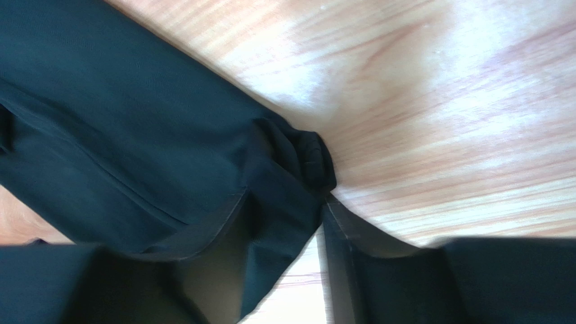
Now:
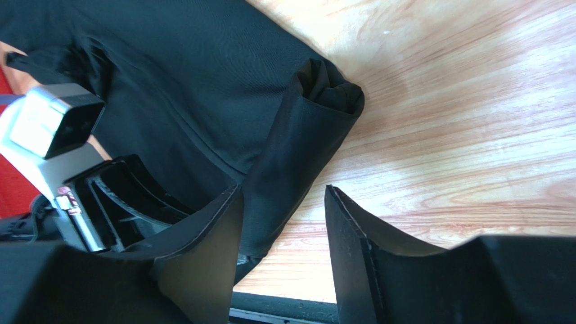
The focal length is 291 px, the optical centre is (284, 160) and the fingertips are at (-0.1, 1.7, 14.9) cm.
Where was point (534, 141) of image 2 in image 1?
[498, 200]
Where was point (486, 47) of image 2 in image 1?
[447, 112]
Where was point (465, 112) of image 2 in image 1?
[431, 173]
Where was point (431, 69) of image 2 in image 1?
[394, 131]
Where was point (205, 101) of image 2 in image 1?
[134, 151]
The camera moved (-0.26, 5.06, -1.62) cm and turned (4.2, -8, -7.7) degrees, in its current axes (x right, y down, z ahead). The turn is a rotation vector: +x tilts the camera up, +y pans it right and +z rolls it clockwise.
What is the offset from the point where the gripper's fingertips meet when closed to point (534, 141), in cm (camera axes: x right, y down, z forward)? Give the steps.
Match in image 1: (498, 200)
Lens distortion: small
Without the rotation = (498, 200) rotated by (-4.2, 8, 7.7) degrees = (563, 264)
Shift in y = 264 - 141 = 123 px
Pixels from centre = 264 - 160 = 104 px
Depth = (focal length × move down - pixels from centre × move ahead) / shift = (291 × 5.06 - 104 × (-1.62)) / 123 = (1472.46 - (-168.48)) / 123 = 1640.94 / 123 = 13.3 cm
Right of the camera ≈ 11.6 cm
Down from the camera ≈ -0.9 cm
From the fingertips = (right, down, depth) - fingertips = (11.6, -0.9, 13.3) - (-0.1, 1.7, 14.9) = (11.7, -2.6, -1.6) cm
Between the fingers? no
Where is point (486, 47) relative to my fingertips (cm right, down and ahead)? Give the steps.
Match in image 1: (447, 112)
Lens distortion: small
Without the rotation = (447, 112) rotated by (-4.2, 8, 7.7) degrees = (508, 157)
Shift in y = 157 - 47 = 110 px
Pixels from centre = 157 - 160 = -3 px
Depth = (focal length × move down - pixels from centre × move ahead) / shift = (291 × 5.06 - (-3) × (-1.62)) / 110 = (1472.46 - 4.86) / 110 = 1467.6 / 110 = 13.3 cm
Right of the camera = (x - centre x) × depth / focal length = (486 - 284) × 13.3 / 291 = 9.2 cm
Down from the camera = (y - centre y) × depth / focal length = (47 - 160) × 13.3 / 291 = -5.2 cm
From the fingertips = (right, down, depth) - fingertips = (9.2, -5.2, 13.3) - (-0.1, 1.7, 14.9) = (9.3, -6.9, -1.6) cm
Between the fingers? no
